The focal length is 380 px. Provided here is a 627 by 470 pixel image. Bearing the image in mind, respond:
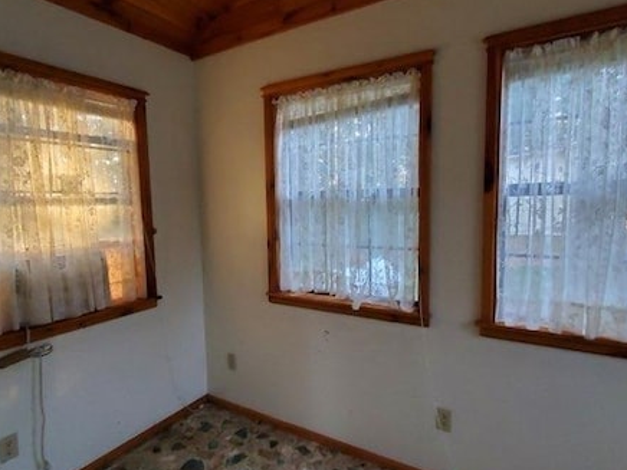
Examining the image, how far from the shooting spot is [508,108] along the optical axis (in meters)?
1.57

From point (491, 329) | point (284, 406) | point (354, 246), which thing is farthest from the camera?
point (284, 406)

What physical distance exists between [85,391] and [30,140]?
4.27 feet

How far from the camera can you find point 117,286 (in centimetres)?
215

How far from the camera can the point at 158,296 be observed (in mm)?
2365

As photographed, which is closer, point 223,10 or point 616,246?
point 616,246

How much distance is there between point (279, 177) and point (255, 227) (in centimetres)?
37

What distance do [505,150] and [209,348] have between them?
2254 millimetres

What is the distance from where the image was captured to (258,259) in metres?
2.39

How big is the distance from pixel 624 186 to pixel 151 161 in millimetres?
2335

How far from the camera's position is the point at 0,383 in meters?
1.68

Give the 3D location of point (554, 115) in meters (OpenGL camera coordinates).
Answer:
(0.95, 0.47, -1.47)

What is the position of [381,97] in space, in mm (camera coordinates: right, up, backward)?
(336, 674, -1842)

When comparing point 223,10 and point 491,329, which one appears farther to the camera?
point 223,10

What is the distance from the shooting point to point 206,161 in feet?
8.40

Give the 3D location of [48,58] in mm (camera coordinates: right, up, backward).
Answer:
(-1274, 849, -1831)

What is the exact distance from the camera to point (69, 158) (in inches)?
73.5

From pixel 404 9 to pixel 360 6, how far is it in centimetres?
24

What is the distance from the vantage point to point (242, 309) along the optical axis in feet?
8.17

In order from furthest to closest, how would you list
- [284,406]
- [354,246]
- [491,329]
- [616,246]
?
[284,406]
[354,246]
[491,329]
[616,246]

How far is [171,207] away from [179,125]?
1.77 ft

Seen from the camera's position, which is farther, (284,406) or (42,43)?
(284,406)

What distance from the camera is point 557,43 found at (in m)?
1.45
